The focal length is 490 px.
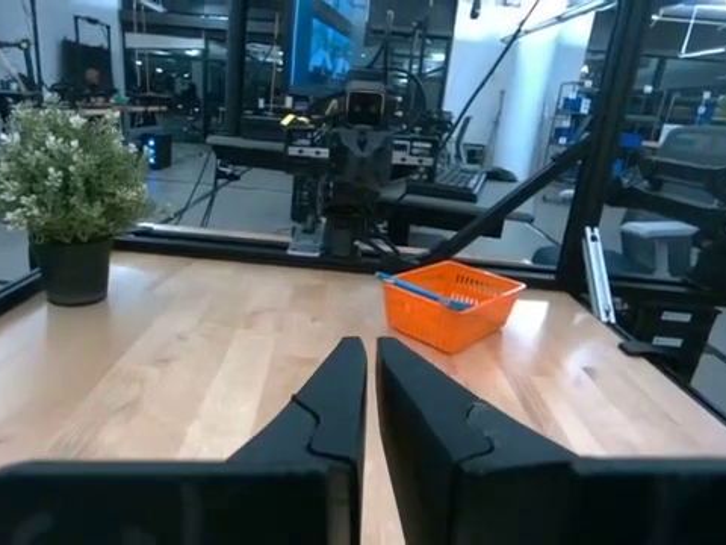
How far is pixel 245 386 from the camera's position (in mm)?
429

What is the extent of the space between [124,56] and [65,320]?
15.192ft

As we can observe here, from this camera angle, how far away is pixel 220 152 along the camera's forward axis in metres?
1.235

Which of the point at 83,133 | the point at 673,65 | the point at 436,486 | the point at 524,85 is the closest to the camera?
the point at 436,486

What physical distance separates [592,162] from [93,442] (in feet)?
2.331

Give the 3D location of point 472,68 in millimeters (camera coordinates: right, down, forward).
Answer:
(832, -1557, 3813)

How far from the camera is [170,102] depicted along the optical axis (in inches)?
175.94

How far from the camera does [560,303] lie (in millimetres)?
735

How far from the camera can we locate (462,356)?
535 millimetres

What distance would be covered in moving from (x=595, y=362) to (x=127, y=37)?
489.1 cm

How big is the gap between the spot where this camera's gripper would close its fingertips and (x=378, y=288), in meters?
0.602

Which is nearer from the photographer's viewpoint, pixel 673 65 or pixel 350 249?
pixel 350 249

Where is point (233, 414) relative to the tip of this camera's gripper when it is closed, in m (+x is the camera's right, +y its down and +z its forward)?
(-0.108, 0.095, 0.281)

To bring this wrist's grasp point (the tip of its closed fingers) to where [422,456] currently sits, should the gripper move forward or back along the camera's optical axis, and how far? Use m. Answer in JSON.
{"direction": "back", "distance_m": 0.036}

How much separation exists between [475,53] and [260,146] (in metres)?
3.140

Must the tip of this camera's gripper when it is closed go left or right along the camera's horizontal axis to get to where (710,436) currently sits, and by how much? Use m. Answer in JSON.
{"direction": "right", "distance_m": 0.301}

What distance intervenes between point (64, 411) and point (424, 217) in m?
0.826

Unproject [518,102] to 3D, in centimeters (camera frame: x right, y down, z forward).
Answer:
(116.7, -128.9, 379.7)

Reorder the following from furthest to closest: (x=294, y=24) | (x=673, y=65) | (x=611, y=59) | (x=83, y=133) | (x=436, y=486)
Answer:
(x=673, y=65)
(x=294, y=24)
(x=611, y=59)
(x=83, y=133)
(x=436, y=486)

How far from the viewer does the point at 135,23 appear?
4.202m

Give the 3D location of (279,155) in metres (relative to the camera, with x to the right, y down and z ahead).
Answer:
(-0.202, -0.279, 1.158)

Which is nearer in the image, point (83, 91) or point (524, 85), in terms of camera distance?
point (524, 85)

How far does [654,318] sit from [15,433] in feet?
2.773

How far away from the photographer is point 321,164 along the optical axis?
0.603 m

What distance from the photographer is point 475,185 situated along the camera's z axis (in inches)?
45.91

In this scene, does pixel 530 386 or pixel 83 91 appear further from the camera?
pixel 83 91

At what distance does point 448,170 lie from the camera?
1.341 metres
